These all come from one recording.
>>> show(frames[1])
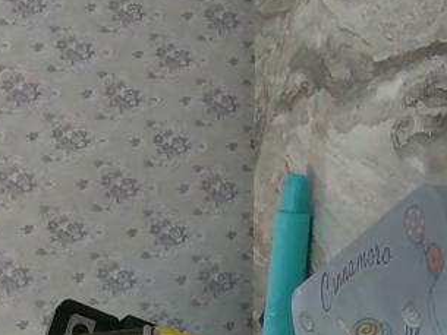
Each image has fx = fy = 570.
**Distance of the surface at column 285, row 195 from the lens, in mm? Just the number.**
547

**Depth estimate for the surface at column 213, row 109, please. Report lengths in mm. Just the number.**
756

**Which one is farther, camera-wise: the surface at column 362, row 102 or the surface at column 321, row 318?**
surface at column 362, row 102

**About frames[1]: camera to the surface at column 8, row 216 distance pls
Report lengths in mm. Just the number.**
676

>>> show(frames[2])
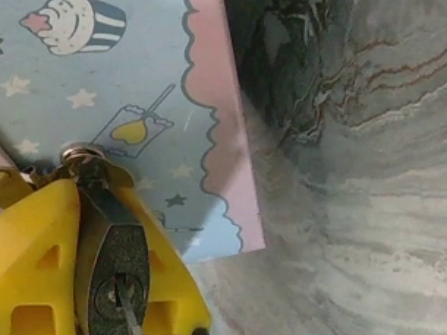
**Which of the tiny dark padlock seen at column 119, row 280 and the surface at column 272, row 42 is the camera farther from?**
surface at column 272, row 42

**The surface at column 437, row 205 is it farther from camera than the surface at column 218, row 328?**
Nope

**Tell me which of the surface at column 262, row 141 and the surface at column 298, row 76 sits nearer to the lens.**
surface at column 298, row 76

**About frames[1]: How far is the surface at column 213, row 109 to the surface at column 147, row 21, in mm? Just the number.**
145

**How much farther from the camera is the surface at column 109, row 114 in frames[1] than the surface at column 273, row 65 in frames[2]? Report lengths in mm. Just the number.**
503

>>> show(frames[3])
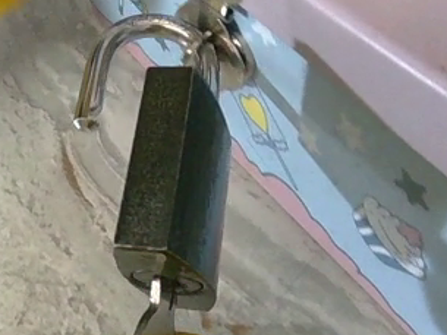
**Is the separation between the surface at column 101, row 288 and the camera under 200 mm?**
Yep

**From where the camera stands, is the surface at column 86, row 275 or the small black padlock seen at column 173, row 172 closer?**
small black padlock seen at column 173, row 172

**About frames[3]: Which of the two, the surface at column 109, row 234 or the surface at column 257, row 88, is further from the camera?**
surface at column 109, row 234

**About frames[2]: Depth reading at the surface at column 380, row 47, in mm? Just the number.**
153

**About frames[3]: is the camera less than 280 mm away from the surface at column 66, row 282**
Yep

